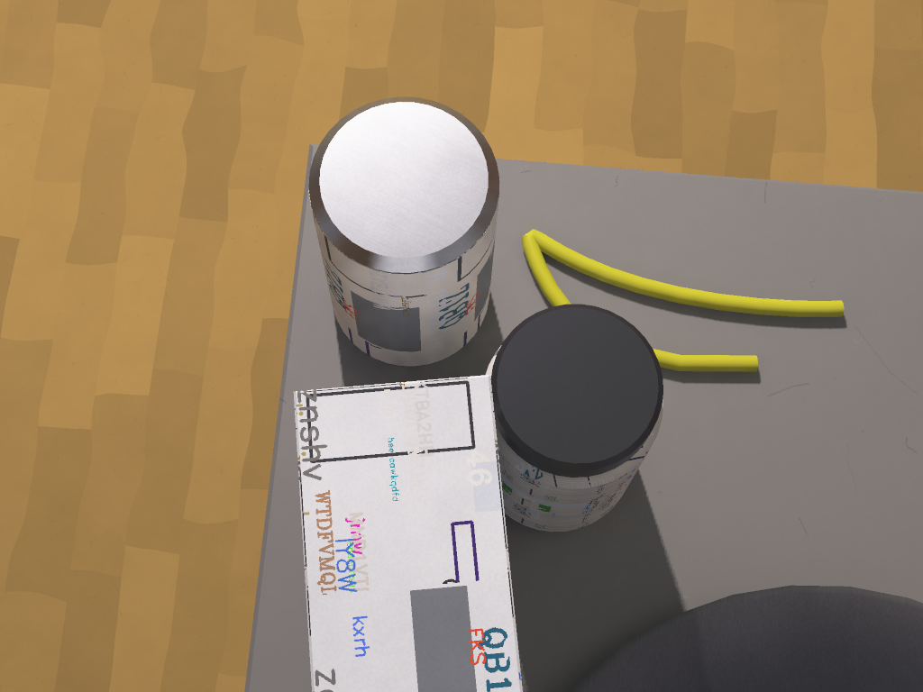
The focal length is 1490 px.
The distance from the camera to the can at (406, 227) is 0.506m.
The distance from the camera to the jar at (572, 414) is 0.499m.
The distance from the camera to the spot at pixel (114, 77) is 1.534m.
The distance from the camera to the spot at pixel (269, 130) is 1.520m.
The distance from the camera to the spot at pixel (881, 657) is 0.574m.
